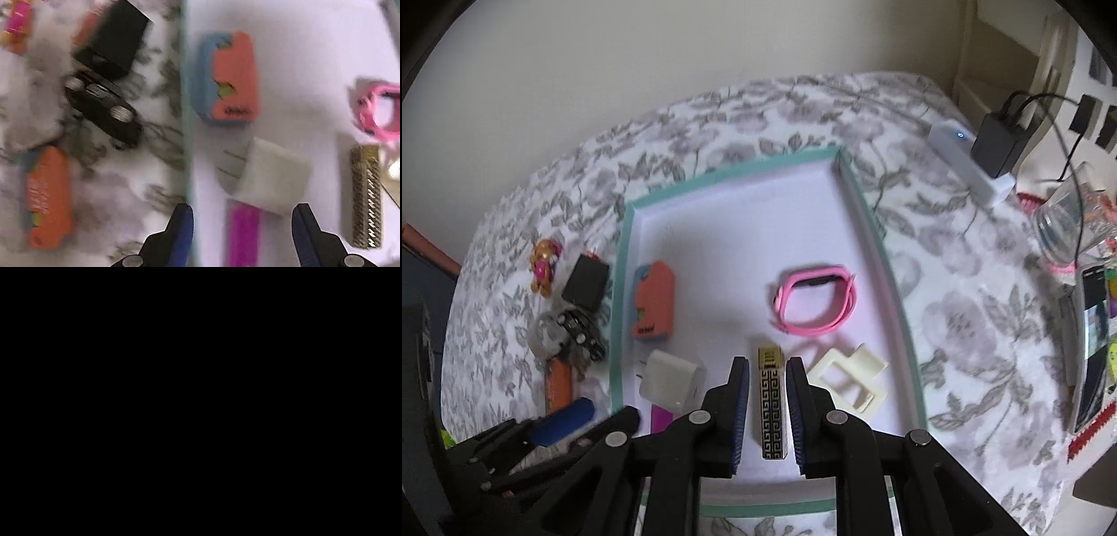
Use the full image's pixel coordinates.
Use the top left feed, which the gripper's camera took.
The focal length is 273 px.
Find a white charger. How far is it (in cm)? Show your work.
Position in the image: (270, 180)
Edge pixels: (243, 168), (307, 191)
Span in the image = √((307 − 243)² + (191 − 168)²) = 68 px
Physical span ≈ 4.3 cm
Distance = focal length × physical span / span in the image = 273 × 4.3 / 68 = 17.3 cm
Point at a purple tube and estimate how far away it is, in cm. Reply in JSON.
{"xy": [241, 262], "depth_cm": 16.8}
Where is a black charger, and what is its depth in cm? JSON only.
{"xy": [113, 38], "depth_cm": 16.1}
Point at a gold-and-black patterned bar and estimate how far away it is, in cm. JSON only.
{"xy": [365, 196], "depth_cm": 18.3}
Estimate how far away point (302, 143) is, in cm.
20.2
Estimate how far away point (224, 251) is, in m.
0.174
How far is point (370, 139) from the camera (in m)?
0.214
